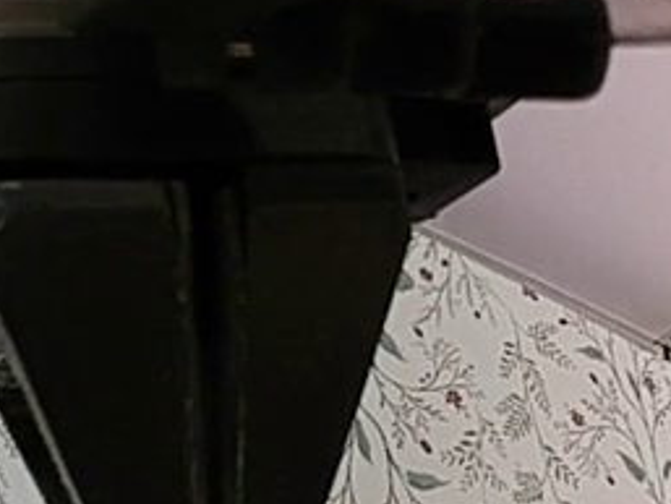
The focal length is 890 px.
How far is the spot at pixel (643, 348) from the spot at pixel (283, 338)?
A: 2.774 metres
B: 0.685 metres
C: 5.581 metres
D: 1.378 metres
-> B
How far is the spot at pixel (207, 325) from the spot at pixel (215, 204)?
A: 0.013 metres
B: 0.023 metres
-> A
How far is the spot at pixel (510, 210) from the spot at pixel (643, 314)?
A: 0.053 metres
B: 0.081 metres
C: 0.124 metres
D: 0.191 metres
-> D
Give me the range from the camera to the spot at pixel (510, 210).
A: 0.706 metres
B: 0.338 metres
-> A
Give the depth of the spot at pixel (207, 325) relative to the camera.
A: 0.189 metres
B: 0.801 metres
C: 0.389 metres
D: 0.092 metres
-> D
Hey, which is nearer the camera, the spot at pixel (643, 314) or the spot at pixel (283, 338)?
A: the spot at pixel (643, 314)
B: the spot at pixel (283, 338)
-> B
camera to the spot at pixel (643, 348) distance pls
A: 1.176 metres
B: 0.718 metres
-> B
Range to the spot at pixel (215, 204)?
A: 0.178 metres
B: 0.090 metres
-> B
